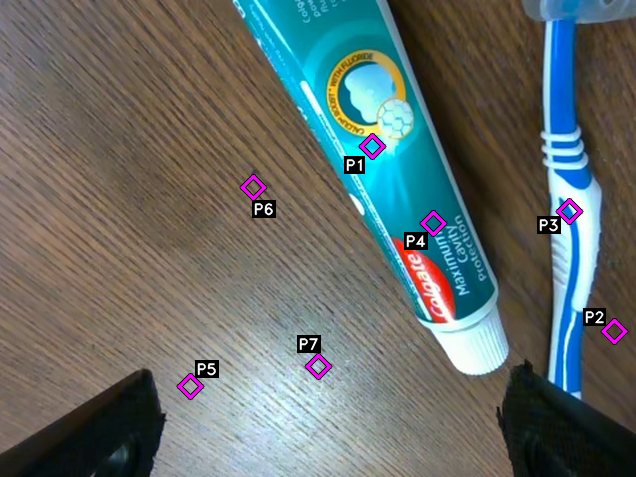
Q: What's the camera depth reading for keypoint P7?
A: Roughly 132 mm.
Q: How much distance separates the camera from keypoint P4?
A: It's 90 mm away.
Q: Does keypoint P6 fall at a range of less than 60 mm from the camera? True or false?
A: false
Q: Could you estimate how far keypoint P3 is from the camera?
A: Around 101 mm.
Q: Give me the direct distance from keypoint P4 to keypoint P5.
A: About 92 mm, straight-line.
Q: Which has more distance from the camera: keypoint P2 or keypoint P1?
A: Keypoint P2, it's more distant.
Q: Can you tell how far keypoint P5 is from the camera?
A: 134 mm or so.
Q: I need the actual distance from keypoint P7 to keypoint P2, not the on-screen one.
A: My estimate is 94 mm.
